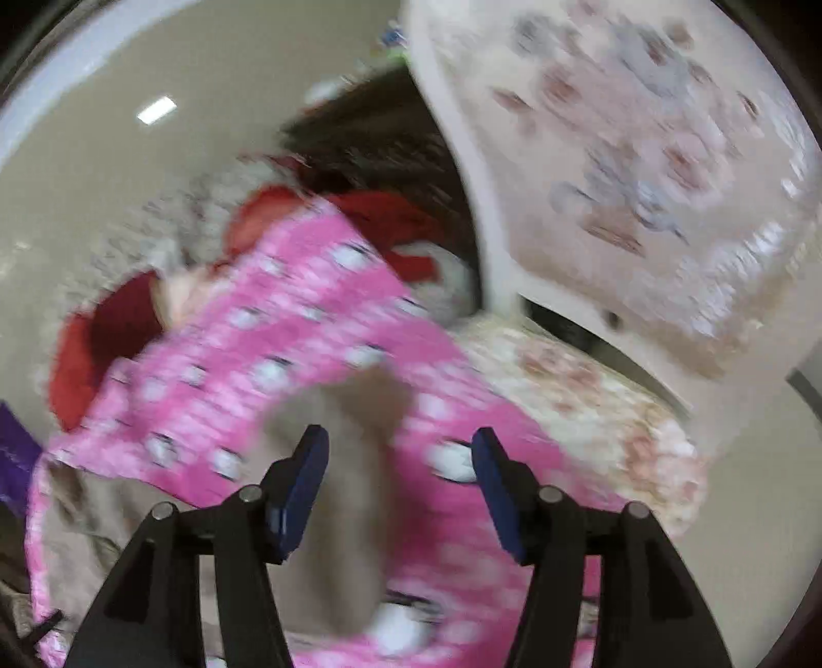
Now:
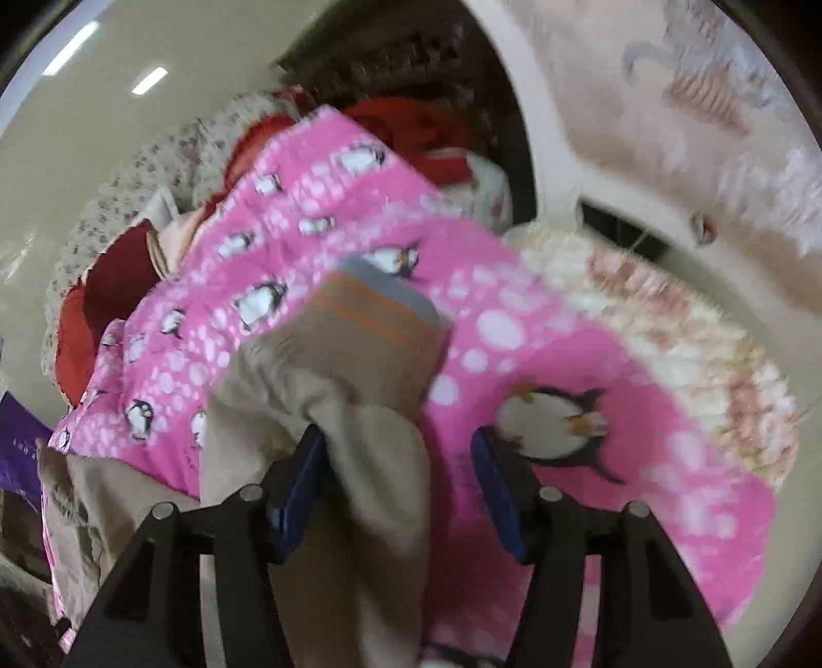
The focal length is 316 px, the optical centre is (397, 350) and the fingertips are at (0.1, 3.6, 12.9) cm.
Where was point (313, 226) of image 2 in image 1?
[312, 315]
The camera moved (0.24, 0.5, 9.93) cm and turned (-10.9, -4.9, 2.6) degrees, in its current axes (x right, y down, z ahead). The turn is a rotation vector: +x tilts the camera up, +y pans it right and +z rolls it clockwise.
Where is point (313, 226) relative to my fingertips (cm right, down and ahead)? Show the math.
Same point in image 1: (312, 315)
Lens distortion: too large to triangulate
Estimated depth ≈ 29.5 cm
Right of the camera ≈ -8.6 cm
Down from the camera ≈ -12.6 cm
From the fingertips = (right, down, depth) - fingertips = (-8.6, -12.6, 29.5) - (0.1, 3.6, 12.9) = (-8.7, -16.2, 16.6) cm
Between the fingers? no
